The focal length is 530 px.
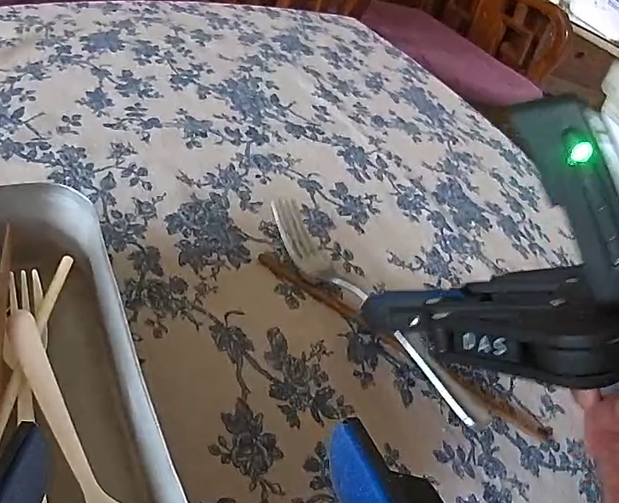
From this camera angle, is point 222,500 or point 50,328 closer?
point 222,500

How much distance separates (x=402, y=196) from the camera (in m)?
0.421

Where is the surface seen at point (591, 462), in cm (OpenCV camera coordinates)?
(18.7, 12.4, 28.1)

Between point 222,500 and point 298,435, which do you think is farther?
point 298,435

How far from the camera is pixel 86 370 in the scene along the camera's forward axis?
221mm

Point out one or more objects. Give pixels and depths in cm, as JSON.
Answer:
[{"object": "wooden chopstick", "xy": [492, 392], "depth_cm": 29.7}, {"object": "blue floral cloth", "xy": [106, 81], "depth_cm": 42.8}, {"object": "fork", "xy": [307, 247], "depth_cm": 33.4}]

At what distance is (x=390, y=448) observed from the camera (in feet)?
0.811

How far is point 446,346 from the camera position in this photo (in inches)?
8.09

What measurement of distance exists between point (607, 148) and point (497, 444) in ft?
0.578

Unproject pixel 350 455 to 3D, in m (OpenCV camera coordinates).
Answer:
(0.010, 0.043, 0.108)

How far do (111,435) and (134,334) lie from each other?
0.058 meters

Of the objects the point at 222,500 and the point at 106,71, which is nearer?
the point at 222,500

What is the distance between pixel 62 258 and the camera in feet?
0.782

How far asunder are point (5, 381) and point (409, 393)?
0.668 ft

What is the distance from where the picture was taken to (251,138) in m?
0.415

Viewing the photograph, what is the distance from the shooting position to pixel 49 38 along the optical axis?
47.1 cm

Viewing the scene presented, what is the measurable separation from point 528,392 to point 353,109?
0.325m

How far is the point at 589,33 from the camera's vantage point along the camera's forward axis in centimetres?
141.5
